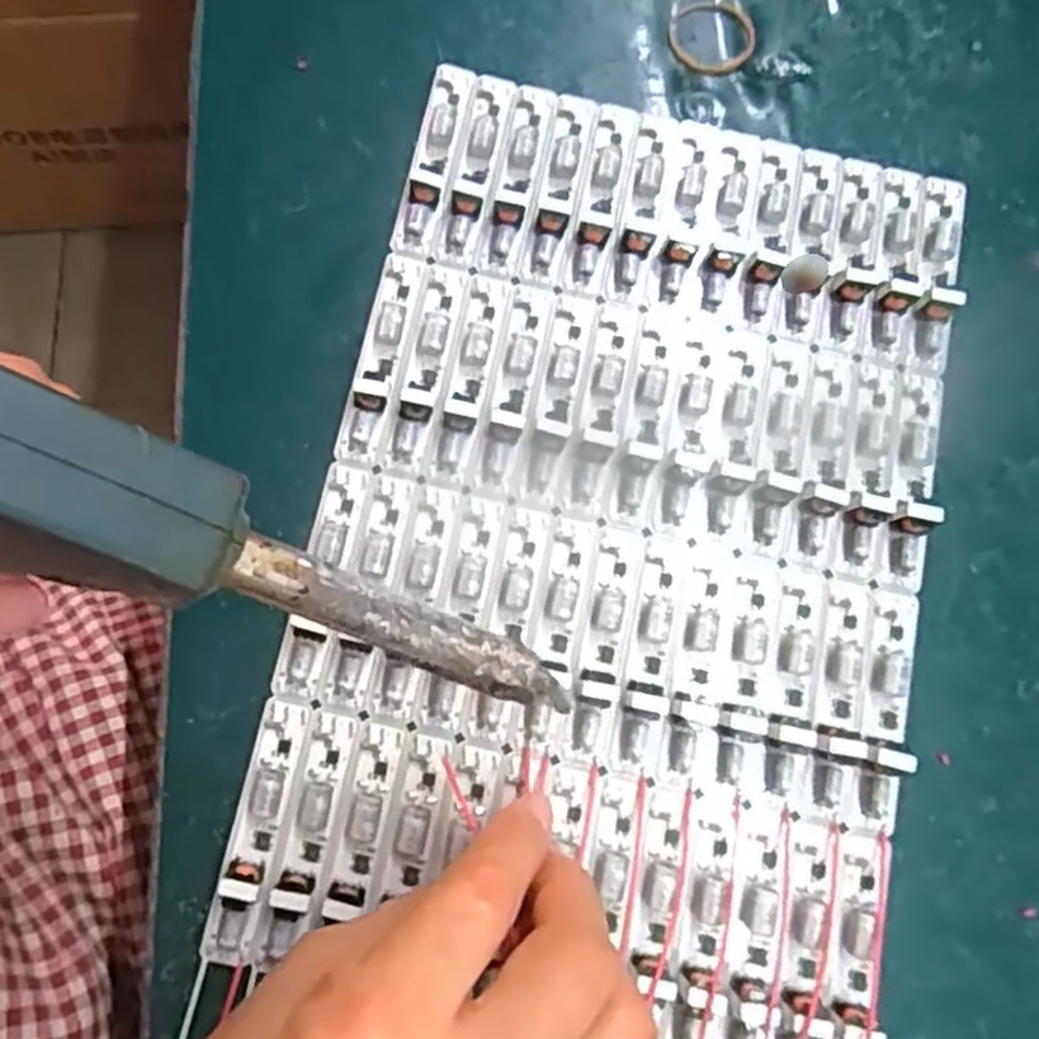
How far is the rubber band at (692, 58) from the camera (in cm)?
32.2
